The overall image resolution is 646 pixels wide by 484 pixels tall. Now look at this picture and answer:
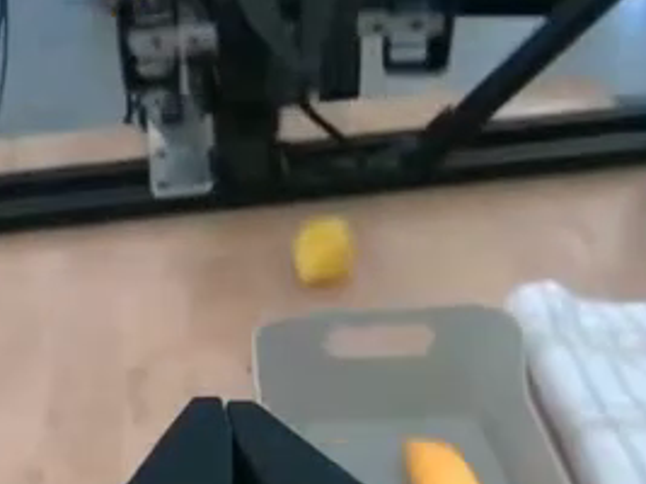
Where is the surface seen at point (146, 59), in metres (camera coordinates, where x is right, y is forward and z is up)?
(-0.101, 0.443, 0.104)

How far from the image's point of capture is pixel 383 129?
0.726 metres

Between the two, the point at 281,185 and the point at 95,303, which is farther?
the point at 281,185

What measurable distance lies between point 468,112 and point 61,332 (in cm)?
35.8

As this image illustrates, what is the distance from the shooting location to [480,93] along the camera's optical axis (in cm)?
65.5

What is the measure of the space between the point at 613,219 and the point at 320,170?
0.731ft

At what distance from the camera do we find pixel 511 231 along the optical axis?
0.633 metres

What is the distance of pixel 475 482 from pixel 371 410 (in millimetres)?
82

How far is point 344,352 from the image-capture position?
447mm

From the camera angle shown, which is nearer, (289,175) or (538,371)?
(538,371)

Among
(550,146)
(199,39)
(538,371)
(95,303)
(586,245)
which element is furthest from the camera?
(550,146)

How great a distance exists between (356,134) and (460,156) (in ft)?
0.296

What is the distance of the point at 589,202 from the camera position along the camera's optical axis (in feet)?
2.194

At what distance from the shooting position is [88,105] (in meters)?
2.602

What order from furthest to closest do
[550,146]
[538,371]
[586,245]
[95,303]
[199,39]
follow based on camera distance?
[550,146] > [586,245] > [95,303] > [538,371] > [199,39]

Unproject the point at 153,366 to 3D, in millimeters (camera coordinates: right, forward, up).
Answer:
(-110, 498, -81)

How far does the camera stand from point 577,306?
0.530 m

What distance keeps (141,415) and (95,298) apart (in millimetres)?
124

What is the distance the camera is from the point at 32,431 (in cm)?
44.7

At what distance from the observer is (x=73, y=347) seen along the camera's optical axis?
0.510m

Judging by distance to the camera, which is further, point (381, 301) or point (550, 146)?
point (550, 146)

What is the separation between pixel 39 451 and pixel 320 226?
248mm

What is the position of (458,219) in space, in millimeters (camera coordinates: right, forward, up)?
(100, 644, 16)
